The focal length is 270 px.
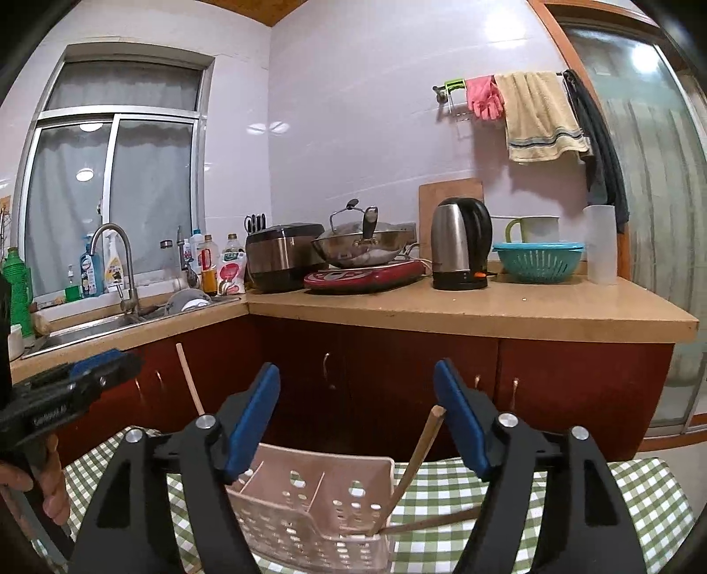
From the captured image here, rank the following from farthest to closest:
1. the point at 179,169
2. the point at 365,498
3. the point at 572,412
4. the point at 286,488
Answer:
the point at 179,169 → the point at 572,412 → the point at 286,488 → the point at 365,498

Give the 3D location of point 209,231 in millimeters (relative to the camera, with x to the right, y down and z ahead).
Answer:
(-760, -347, 1234)

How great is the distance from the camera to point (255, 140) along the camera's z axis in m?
1.399

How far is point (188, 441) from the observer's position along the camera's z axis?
0.203 feet

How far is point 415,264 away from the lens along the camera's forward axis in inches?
33.74

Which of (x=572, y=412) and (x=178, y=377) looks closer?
(x=572, y=412)

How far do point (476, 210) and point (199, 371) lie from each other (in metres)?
0.853

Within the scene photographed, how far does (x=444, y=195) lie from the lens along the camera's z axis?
926mm

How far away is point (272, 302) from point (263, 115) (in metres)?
1.429

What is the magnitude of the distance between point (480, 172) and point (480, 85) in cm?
34.4

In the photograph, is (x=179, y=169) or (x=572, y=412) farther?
(x=179, y=169)

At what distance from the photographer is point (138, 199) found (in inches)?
40.54

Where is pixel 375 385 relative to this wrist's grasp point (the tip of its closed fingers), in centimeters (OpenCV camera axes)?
(4.2, 15.9, 45.7)

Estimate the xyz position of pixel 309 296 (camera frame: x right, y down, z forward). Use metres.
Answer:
(-0.137, -0.005, 0.788)

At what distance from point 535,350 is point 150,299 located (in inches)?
52.31

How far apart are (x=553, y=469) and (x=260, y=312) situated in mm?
800

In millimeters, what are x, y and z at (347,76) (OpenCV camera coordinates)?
(-46, -1142, 1054)

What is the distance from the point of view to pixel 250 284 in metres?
1.113

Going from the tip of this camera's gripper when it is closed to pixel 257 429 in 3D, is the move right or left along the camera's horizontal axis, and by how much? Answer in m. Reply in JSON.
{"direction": "left", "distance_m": 0.036}

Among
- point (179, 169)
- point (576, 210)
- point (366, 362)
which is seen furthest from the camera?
point (179, 169)

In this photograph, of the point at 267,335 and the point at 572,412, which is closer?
the point at 572,412

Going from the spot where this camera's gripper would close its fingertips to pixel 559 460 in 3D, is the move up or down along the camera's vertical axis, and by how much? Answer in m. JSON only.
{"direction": "down", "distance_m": 0.017}

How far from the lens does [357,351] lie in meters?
0.597

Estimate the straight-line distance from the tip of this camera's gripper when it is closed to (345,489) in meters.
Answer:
0.154

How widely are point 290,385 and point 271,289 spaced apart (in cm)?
34.5

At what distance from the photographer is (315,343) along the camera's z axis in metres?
0.675

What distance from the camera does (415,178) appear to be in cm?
100.1
